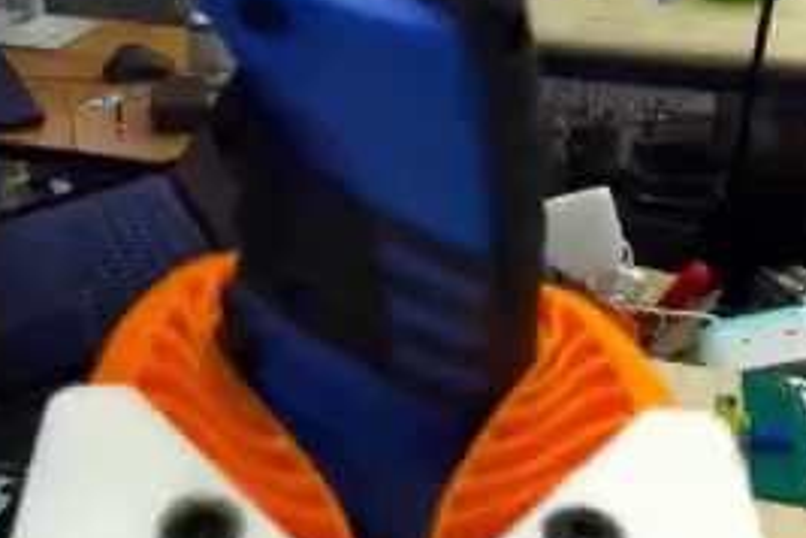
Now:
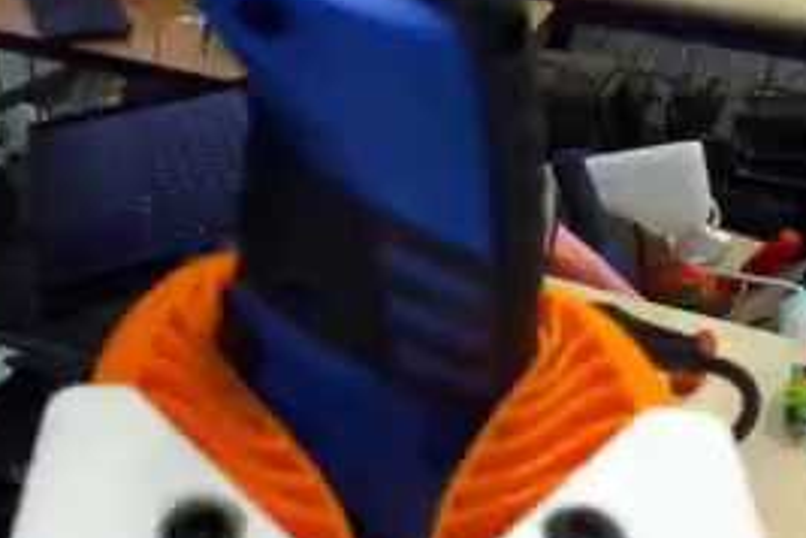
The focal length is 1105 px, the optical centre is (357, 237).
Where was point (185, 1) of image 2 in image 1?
[95, 84]
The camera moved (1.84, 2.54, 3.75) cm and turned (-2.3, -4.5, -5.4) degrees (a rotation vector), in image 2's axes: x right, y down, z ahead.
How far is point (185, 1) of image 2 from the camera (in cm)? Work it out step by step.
Match in image 1: (95, 84)
Lens distortion: small
Corrected for the turn = (95, 84) rotated by (2.3, 4.5, 5.4) degrees = (201, 21)
Disparity in y = 21 - 1 = 20 px
Pixels from centre = 21 - 237 = -216 px
Depth = (focal length * move down - pixels from centre * move ahead) / disparity = (1105 * 2.54 - (-216) * 3.75) / 20 = (2806.7 - (-810)) / 20 = 3616.7 / 20 = 180.8 cm
